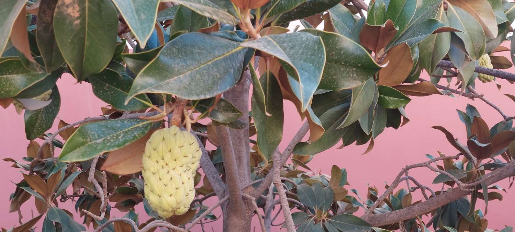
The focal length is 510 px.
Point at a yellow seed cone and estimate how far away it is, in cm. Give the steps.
Location: (170, 171)
Edges: (168, 217), (173, 125)
Size in pixels = √((173 - 168)² + (217 - 125)²) = 92 px
True size ≈ 11.1 cm
Distance = focal length · true size / size in pixels = 510 · 11.1 / 92 = 61.5 cm
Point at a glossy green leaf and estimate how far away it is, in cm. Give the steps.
Location: (192, 67)
Edges: (134, 82), (244, 55)
Size in pixels = √((244 - 134)² + (82 - 55)²) = 113 px
True size ≈ 11.8 cm
Distance = focal length · true size / size in pixels = 510 · 11.8 / 113 = 53.3 cm
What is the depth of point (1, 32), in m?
0.479
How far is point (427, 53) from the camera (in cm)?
84.8
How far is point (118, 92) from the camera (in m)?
0.669
